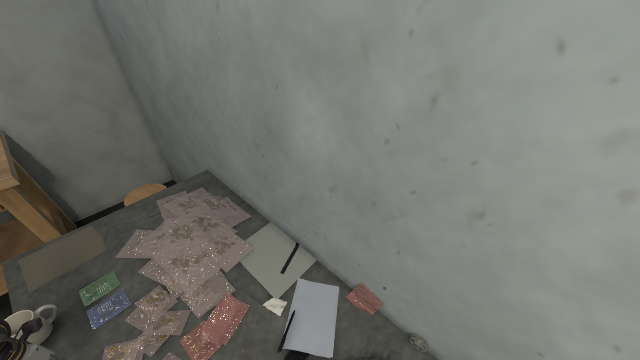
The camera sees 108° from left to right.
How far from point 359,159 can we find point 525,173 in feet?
1.05

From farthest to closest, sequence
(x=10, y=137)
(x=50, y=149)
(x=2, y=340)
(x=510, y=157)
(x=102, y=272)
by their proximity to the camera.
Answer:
(x=50, y=149), (x=10, y=137), (x=102, y=272), (x=2, y=340), (x=510, y=157)

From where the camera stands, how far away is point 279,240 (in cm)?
106.7

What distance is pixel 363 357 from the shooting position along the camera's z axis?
741 mm

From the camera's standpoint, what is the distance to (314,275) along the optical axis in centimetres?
95.9

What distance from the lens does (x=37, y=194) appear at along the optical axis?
4.965 feet

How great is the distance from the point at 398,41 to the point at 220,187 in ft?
3.87

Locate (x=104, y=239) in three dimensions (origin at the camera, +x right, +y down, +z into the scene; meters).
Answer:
(-0.936, 0.258, 1.029)

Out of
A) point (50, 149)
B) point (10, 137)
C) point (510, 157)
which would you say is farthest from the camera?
point (50, 149)

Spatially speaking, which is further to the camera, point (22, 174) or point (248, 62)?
point (22, 174)

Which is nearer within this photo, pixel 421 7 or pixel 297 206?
pixel 421 7

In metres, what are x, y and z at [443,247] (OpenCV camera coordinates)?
(0.288, 0.158, 0.553)

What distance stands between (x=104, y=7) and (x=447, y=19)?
1862 mm

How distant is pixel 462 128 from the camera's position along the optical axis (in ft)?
1.35

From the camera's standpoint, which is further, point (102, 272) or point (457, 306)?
point (102, 272)

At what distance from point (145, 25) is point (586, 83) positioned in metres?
1.50

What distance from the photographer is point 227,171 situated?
1.24m

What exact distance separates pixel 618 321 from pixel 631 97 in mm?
370

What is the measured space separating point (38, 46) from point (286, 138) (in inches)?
66.06

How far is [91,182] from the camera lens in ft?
5.88

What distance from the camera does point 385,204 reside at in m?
0.61

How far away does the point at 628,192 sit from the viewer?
0.32m

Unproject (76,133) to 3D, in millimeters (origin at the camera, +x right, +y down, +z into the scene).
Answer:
(-1648, -315, 1604)
